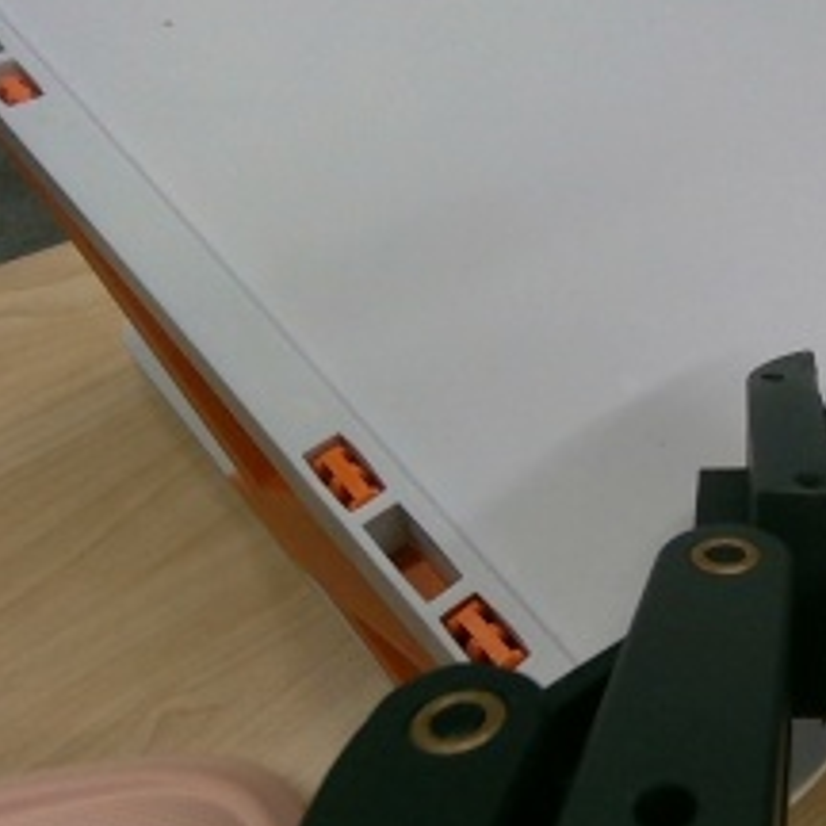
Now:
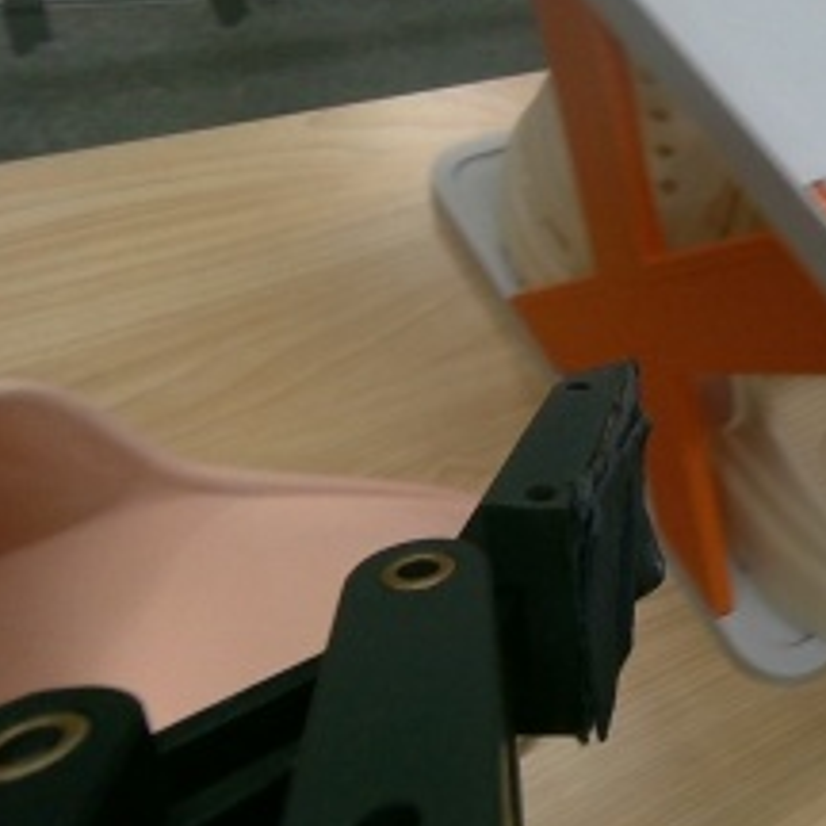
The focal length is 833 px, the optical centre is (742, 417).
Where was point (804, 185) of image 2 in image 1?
[299, 457]
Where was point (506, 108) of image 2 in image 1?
hidden
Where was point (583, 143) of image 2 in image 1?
[153, 340]
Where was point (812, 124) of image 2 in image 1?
[330, 336]
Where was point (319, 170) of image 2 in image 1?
out of view
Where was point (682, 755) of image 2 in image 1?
out of view
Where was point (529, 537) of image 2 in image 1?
on the gripper
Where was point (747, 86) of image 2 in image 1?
[224, 294]
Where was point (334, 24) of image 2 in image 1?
hidden
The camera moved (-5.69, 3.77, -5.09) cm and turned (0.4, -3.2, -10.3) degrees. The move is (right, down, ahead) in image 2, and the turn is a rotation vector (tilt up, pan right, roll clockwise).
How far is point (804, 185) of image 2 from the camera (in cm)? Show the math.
Match in image 1: (299, 457)
Lens distortion: small
Without the rotation = (299, 457) rotated by (-0.4, 3.2, 10.3) degrees = (356, 388)
Shift in x = 356 - 804 = -448 px
Pixels from centre = 356 - 742 = -386 px
Depth = (focal length · move right - pixels from centre · move ahead) / shift = (833 · (-5.69) - (-386) · (-5.09)) / (-448) = (-4739.77 - 1964.74) / (-448) = -6704.51 / (-448) = 15.0 cm
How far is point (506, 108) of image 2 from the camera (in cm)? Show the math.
Match in image 1: hidden, so can't triangulate
Depth ≈ 38.5 cm
